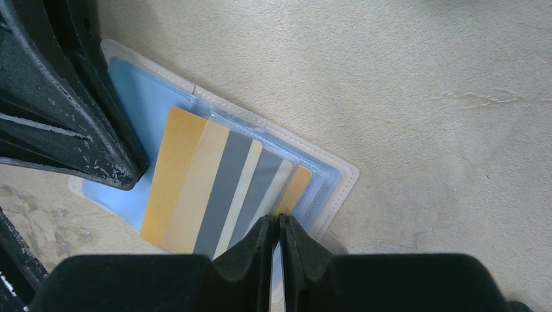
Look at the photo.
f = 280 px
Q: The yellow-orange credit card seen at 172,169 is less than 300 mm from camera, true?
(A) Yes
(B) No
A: A
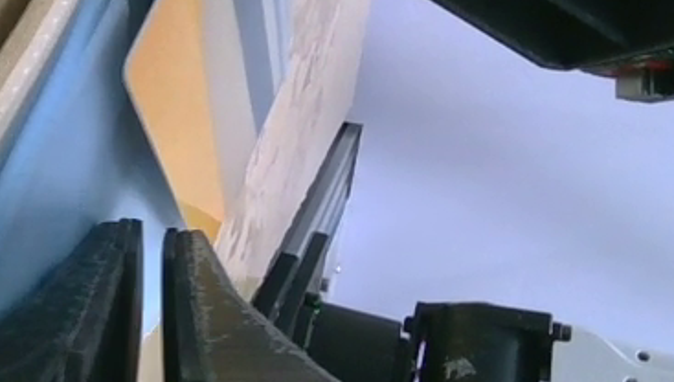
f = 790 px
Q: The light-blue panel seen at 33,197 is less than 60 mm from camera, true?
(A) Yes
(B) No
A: B
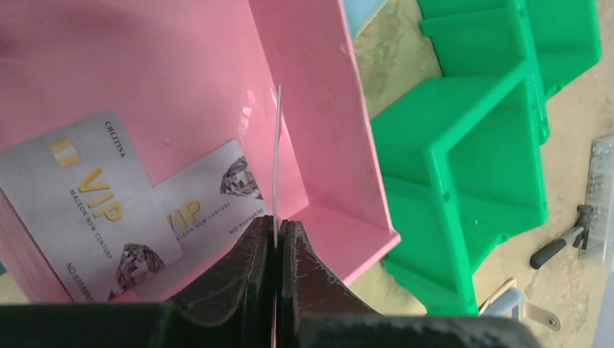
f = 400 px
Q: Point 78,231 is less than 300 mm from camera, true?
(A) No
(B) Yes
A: B
